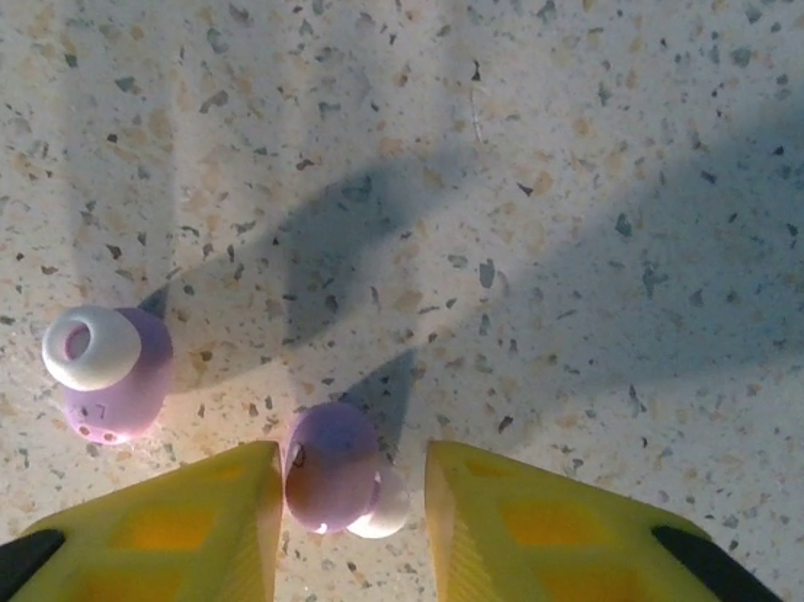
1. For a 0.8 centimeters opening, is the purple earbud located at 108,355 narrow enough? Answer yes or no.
no
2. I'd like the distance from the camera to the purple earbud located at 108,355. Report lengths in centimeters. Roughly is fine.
8 centimeters
